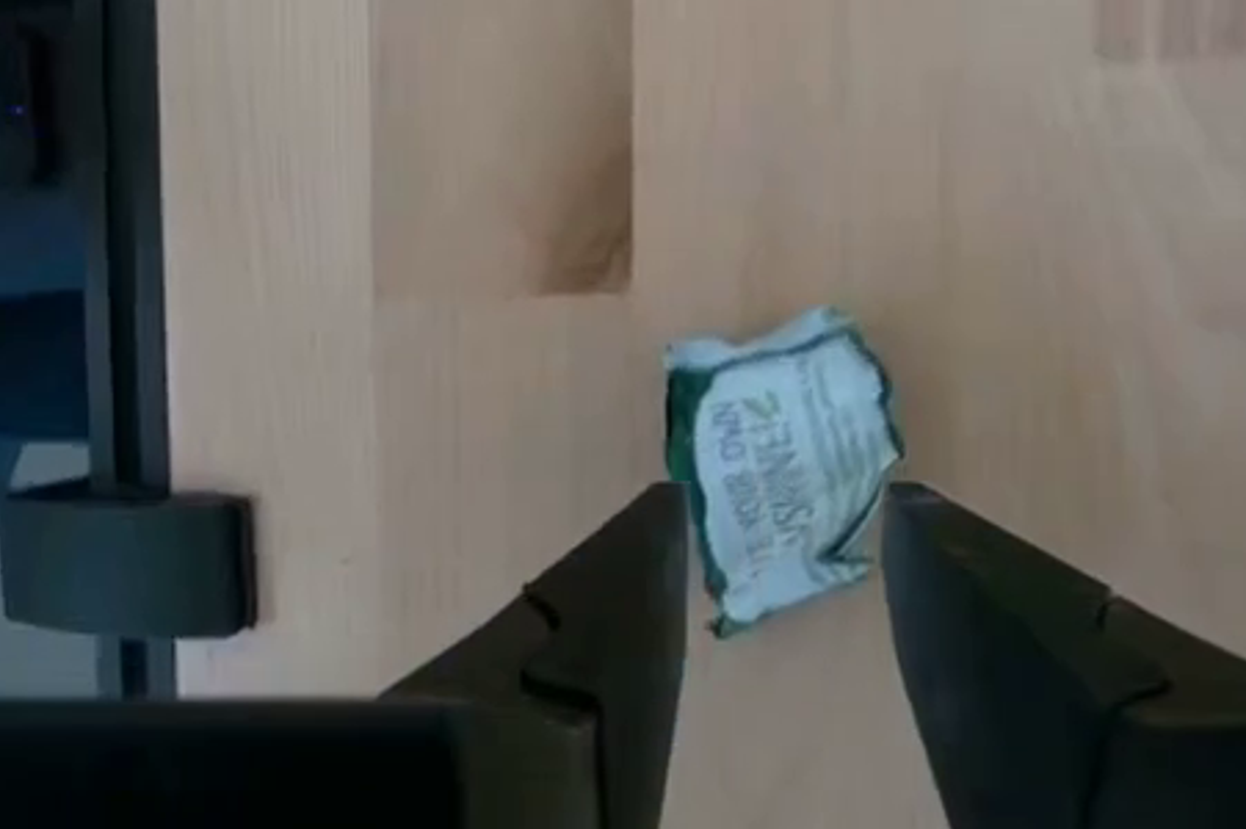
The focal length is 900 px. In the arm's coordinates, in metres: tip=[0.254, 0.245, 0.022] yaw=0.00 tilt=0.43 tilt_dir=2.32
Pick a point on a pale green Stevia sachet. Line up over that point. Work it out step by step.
Pale green Stevia sachet: pixel (786, 446)
Going straight down, the gripper lands at: (813, 484)
Error right in the image ≈ -0.004 m
Error up in the image ≈ 0.005 m
Image right, in the arm's axes = (cos(yaw), sin(yaw)) = (cos(0.00), sin(0.00)) = (1.000, 0.000)
Image up, in the arm's axes = (-sin(yaw), cos(yaw)) = (0.000, 1.000)
Move = error right * image right + error up * image up = -0.004 * (1.000, 0.000) + 0.005 * (0.000, 1.000) = (-0.004, 0.005) m
Target = tip + move = (0.254, 0.245) + (-0.004, 0.005) = (0.250, 0.250) m
Length of the move = sqrt((-0.004)^2 + 0.005^2) = 0.006 m
Lined up before moving (within 0.02 m)? 0.006 < 0.02, so yes
